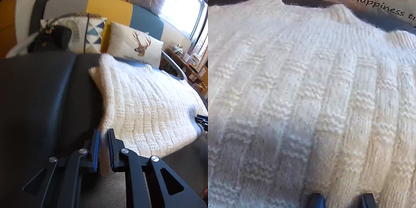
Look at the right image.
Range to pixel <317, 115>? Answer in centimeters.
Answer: I'd estimate 13.2 cm.
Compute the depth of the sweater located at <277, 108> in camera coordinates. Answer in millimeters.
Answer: I'd estimate 135 mm.
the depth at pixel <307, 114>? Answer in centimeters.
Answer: Maybe 13.3 cm.
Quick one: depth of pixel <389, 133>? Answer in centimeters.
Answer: 12.5 cm from the camera.
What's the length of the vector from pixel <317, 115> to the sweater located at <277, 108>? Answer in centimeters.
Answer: My estimate is 2.6 cm.
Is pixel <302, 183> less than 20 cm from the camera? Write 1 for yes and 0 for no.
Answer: 1
